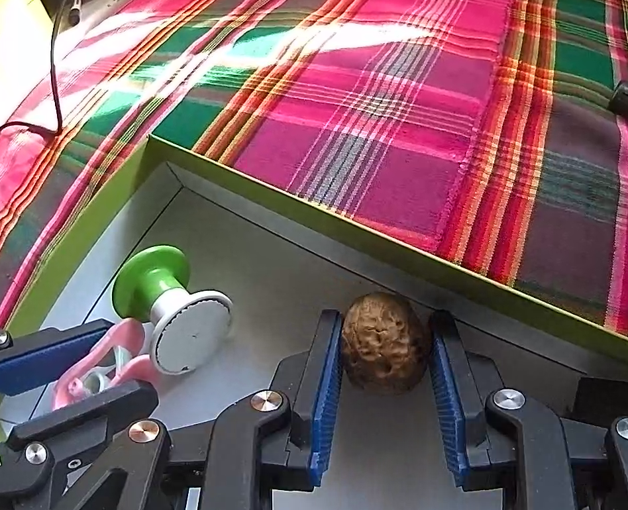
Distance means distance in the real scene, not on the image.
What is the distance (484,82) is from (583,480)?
0.593 feet

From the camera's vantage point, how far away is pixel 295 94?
198mm

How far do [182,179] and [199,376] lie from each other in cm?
8.4

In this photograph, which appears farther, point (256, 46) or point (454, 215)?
point (256, 46)

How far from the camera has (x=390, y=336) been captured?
10.5cm

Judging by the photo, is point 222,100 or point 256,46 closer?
point 222,100

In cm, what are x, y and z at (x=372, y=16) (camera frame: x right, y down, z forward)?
(3.2, -14.8, 22.2)

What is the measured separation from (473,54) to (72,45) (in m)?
0.387

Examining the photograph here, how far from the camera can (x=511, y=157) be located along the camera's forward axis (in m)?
0.152

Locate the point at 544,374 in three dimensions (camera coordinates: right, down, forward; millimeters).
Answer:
(70, 39, 110)

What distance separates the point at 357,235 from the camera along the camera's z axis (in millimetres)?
116

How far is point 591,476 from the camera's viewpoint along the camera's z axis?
0.057 m

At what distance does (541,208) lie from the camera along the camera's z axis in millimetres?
139

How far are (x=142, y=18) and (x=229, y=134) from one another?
0.228 meters

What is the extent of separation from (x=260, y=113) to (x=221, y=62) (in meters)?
0.066

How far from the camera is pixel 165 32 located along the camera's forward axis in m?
0.276

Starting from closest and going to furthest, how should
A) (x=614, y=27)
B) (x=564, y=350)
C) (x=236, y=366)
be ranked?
(x=564, y=350), (x=236, y=366), (x=614, y=27)

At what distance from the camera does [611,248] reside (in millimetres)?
124

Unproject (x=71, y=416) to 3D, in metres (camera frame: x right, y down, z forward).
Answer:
(-0.075, 0.050, 0.102)

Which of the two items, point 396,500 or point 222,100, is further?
point 222,100

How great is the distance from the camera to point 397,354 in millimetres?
104

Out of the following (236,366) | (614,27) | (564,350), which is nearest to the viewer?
(564,350)

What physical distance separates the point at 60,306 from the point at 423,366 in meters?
0.143
